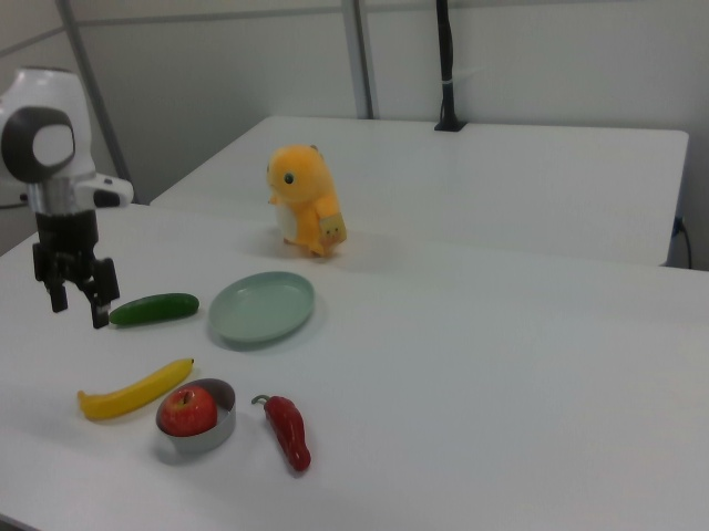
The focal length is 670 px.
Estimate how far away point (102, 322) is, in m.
0.94
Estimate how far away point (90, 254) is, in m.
0.92
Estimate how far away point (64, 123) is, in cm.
81.1
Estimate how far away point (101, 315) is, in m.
0.94
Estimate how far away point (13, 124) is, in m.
0.75
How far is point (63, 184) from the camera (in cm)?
86.3
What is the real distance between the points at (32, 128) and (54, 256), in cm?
23.6
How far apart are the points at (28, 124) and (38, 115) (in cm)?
2.2
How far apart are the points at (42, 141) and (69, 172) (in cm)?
8.9
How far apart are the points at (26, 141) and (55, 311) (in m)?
0.32
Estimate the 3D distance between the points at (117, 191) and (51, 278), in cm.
17.6
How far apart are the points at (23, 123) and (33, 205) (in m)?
0.15
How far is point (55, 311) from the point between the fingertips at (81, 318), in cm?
4.5
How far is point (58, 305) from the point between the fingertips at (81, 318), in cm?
4.5
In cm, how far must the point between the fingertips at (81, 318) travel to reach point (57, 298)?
5.0
